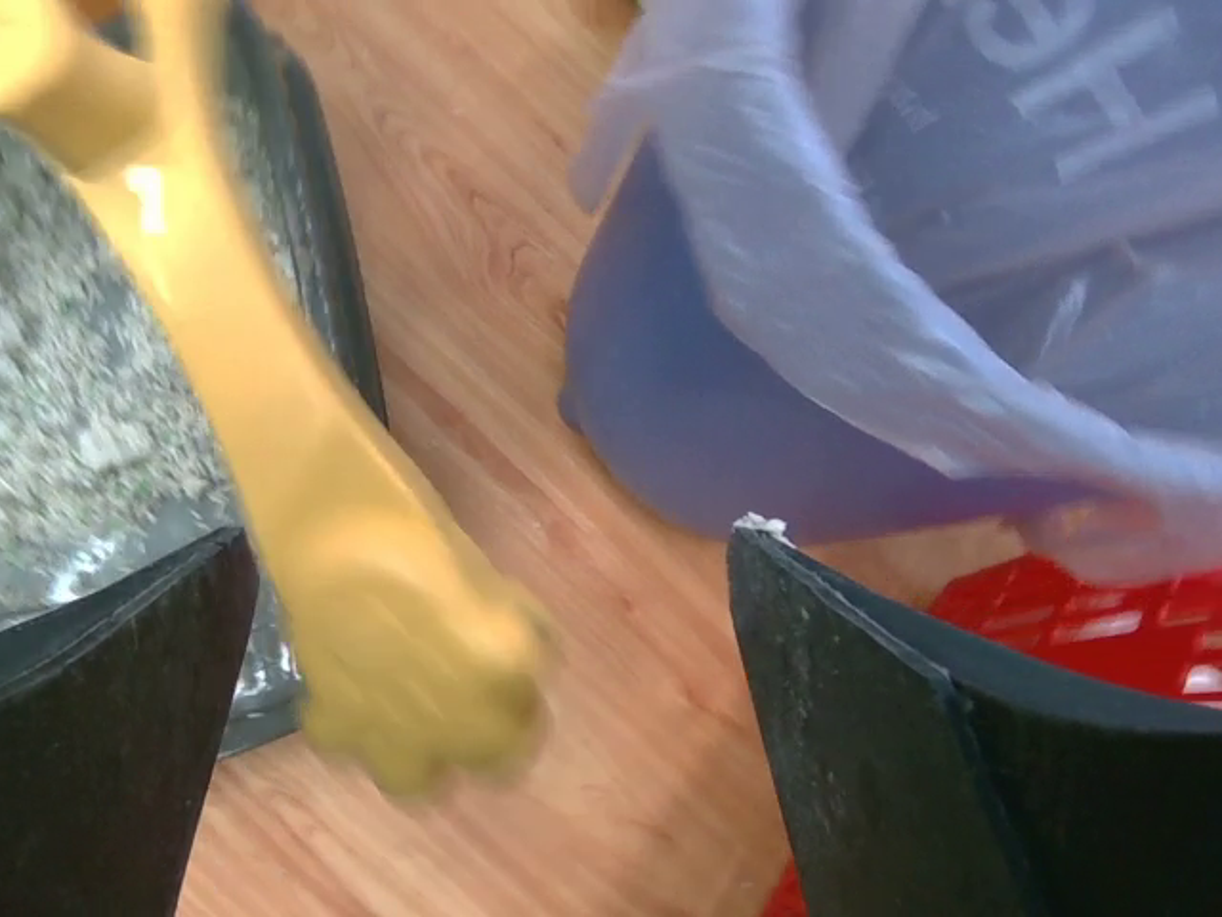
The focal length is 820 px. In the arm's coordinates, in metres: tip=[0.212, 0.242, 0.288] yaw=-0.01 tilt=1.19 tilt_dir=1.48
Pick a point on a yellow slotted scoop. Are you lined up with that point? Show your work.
Yellow slotted scoop: at (417, 631)
Going straight down, the gripper lands at: (399, 652)
Offset right in the image ≈ -0.015 m, ignoring height (the point only appears right of the landing spot because of the viewpoint)
Offset up in the image ≈ -0.017 m, ignoring height (the point only appears above the landing spot because of the viewpoint)
Image right, in the arm's axes = (cos(yaw), sin(yaw)) = (cos(-0.01), sin(-0.01)) = (1.000, -0.010)
Image up, in the arm's axes = (-sin(yaw), cos(yaw)) = (0.010, 1.000)
Move = offset right × image right + offset up × image up = -0.015 × (1.000, -0.010) + (-0.017) × (0.010, 1.000) = (-0.015, -0.017) m
Goal = tip + move = (0.212, 0.242) + (-0.015, -0.017) = (0.197, 0.225) m
Length of the move = √((-0.015)² + (-0.017)²) = 0.023 m
Lined up (within 0.02 m)? 0.023 ≥ 0.02, so no
